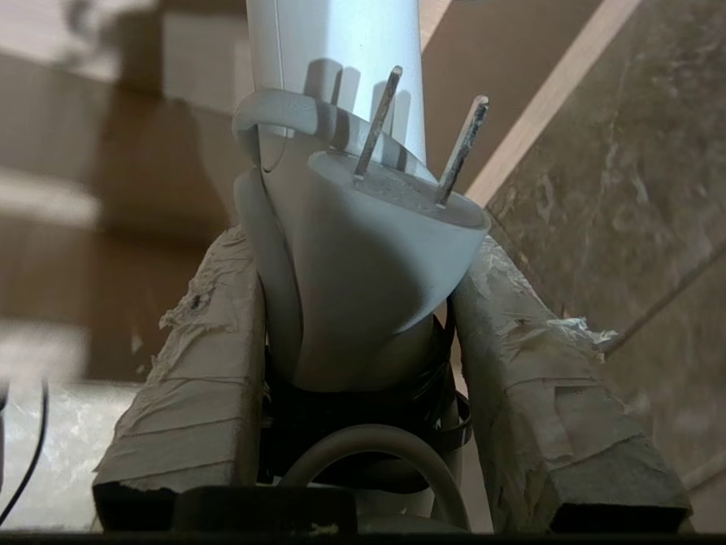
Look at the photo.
Okay, the point at column 699, row 8 versus the point at column 145, row 10: which one's closer to the camera?
The point at column 699, row 8
Checking: how far is the point at column 631, row 254 from my camera right now?
38.3 cm
Of the two, the point at column 588, row 290 and the point at column 227, row 19, which is closest to the camera?
The point at column 588, row 290
